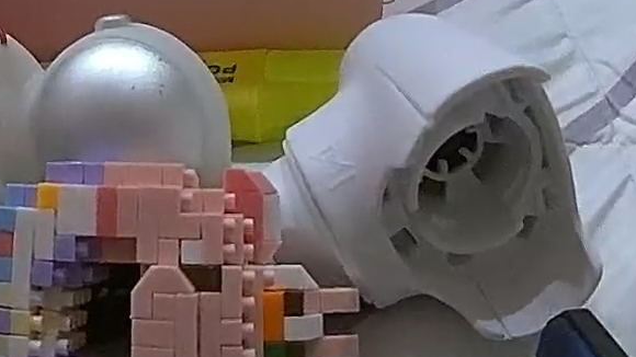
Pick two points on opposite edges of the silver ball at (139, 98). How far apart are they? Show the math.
Physical size ≈ 3.1 cm
Opposite edges: (36, 93), (199, 102)
Size in the image = √((199 - 36)² + (102 - 93)²) = 163 px
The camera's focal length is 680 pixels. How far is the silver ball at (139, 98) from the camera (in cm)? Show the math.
Distance = focal length × physical size / size in the image = 680 × 3.1 / 163 = 12.9 cm
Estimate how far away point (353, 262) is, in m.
0.110
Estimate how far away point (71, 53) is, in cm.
12.7
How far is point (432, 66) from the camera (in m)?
0.102
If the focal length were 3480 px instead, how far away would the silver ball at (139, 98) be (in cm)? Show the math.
Distance = focal length × physical size / size in the image = 3480 × 3.1 / 163 = 66.2 cm
